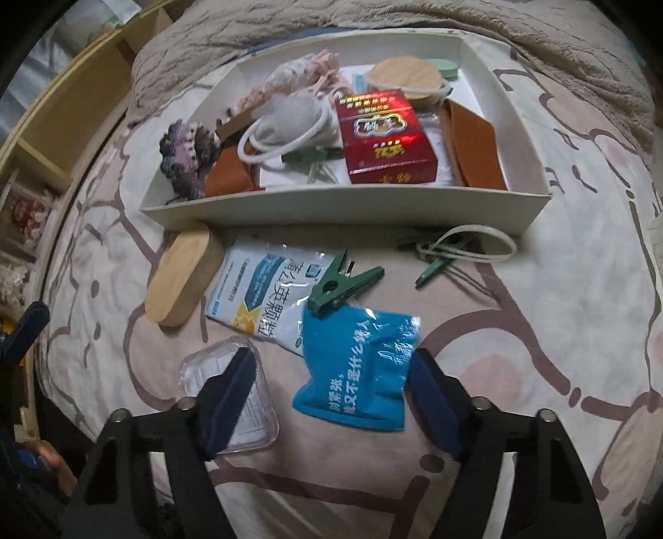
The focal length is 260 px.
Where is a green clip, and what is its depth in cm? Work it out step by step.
Location: (339, 286)
Opposite edges: (327, 269), (354, 297)
Size in pixels = √((354 − 327)² + (297 − 269)²) = 39 px
Physical size ≈ 2.2 cm
Depth = focal length × physical size ÷ size in pixels = 260 × 2.2 ÷ 39 = 14.7 cm
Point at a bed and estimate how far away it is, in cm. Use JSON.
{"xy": [538, 331], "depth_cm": 12.0}
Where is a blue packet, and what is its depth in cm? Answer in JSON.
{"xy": [356, 369], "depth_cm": 12.2}
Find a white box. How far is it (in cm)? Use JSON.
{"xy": [344, 209], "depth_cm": 14.8}
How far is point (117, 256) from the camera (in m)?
0.221
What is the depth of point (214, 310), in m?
0.167
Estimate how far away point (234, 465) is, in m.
0.134
